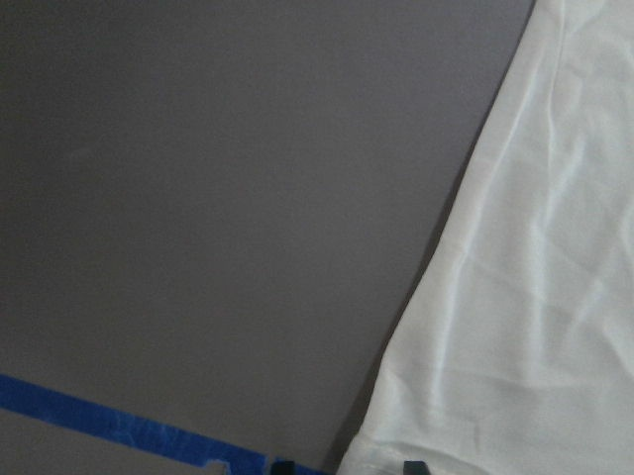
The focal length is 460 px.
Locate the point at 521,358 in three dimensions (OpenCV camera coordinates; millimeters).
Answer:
(73, 42, 164)

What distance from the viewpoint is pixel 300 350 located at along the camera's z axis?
0.503 feet

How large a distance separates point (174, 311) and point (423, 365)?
0.085m

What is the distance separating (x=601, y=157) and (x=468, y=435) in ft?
0.365

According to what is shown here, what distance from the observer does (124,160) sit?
0.145 meters

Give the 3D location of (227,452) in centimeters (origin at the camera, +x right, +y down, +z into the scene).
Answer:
(-2.9, 6.9, 15.0)

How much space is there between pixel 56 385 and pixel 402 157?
133 millimetres

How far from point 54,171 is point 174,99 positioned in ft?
0.141

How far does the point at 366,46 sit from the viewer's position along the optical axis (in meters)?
0.155

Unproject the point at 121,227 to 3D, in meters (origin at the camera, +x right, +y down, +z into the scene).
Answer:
(-0.062, -0.004, 0.145)

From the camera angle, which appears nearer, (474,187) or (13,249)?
(13,249)

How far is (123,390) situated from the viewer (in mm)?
146

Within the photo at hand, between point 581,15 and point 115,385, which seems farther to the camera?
point 581,15

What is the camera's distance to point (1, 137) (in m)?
0.140

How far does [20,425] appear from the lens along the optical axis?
5.56 inches

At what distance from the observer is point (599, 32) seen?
167 mm

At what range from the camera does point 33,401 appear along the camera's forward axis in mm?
142

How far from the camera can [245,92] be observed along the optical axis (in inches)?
5.90

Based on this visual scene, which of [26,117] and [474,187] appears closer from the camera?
[26,117]

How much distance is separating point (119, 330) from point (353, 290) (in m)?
0.076

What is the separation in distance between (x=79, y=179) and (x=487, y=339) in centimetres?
14.6
